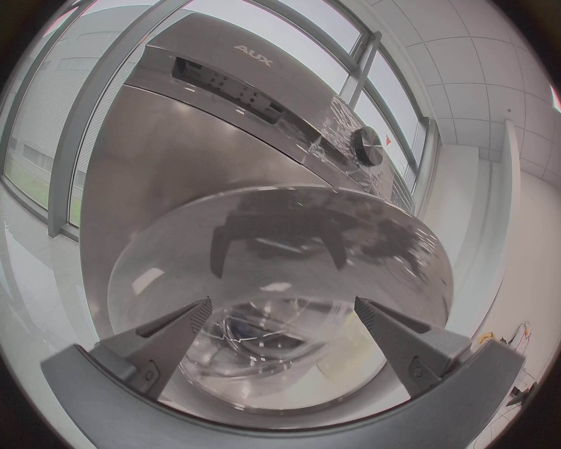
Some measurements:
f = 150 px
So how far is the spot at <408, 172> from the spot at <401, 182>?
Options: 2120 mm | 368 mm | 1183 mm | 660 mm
2120 mm
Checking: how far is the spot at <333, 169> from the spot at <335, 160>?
11 mm
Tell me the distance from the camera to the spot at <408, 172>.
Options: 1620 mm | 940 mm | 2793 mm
1620 mm
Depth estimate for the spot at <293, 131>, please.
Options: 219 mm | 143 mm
143 mm
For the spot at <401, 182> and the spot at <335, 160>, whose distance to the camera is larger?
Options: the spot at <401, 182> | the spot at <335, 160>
the spot at <401, 182>
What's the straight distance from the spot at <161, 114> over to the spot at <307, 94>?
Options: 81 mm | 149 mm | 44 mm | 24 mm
149 mm
